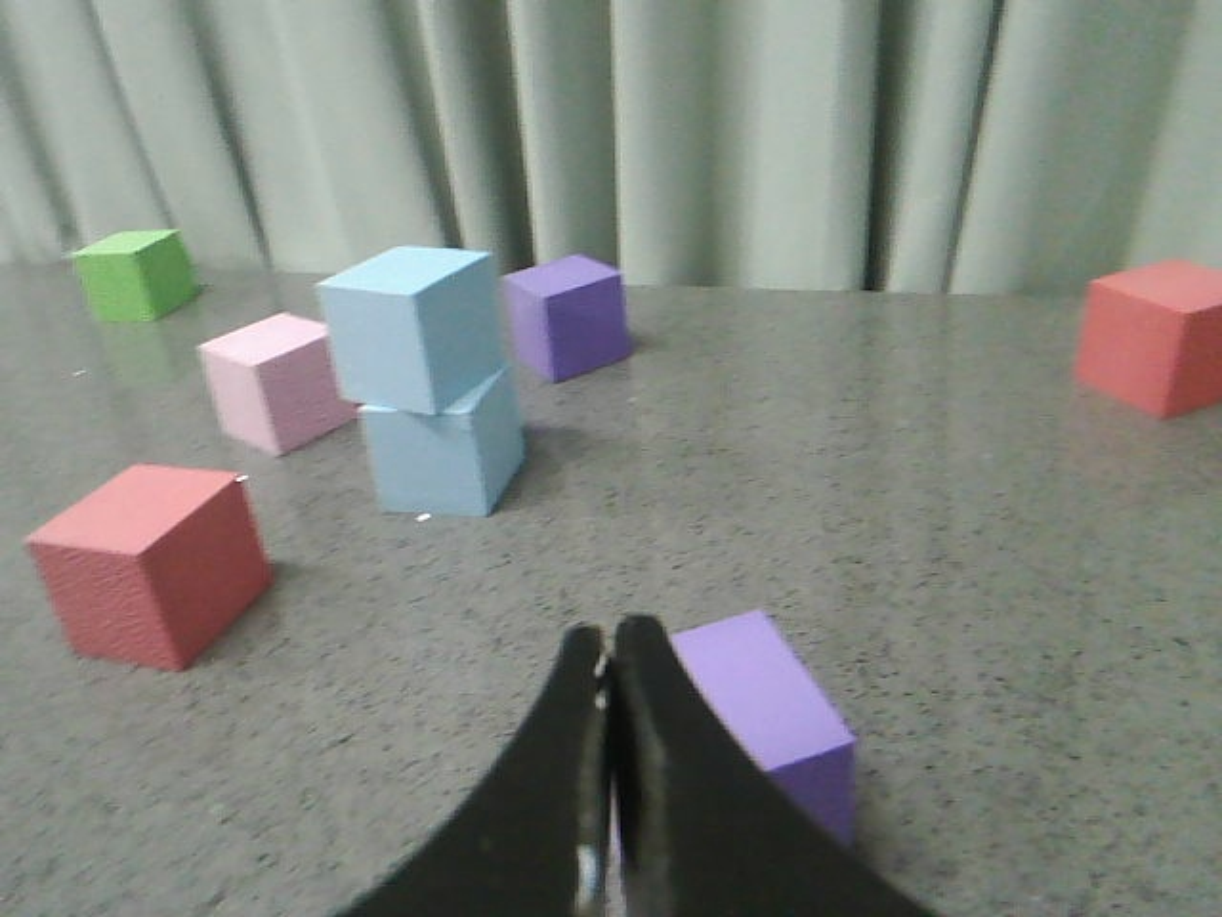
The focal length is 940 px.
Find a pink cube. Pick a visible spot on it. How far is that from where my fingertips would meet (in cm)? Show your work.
Where the fingertips would meet: at (629, 694), depth ≈ 11.7 cm
Pink cube: at (270, 373), depth ≈ 54.2 cm
Ahead = object depth − fingertip depth = 54.2 − 11.7 = 42.5 cm
Right of the fingertips ≈ -19.5 cm
Down from the fingertips ≈ -6.8 cm
Straight-line distance = √(ahead² + right² + down²) = √(42.5² + (-19.5)² + (-6.8)²) = 47.3 cm
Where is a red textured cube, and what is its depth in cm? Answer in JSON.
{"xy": [155, 562], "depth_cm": 38.0}
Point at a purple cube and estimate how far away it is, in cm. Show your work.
Position in the image: (566, 304)
Opposite edges: (513, 333), (623, 300)
Size in the image = √((623 − 513)² + (333 − 300)²) = 115 px
Actual size ≈ 7.7 cm
Depth = focal length × actual size / size in the image = 940 × 7.7 / 115 = 62.9 cm
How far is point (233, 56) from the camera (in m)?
0.825
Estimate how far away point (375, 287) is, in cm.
43.6
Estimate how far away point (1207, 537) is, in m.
0.413
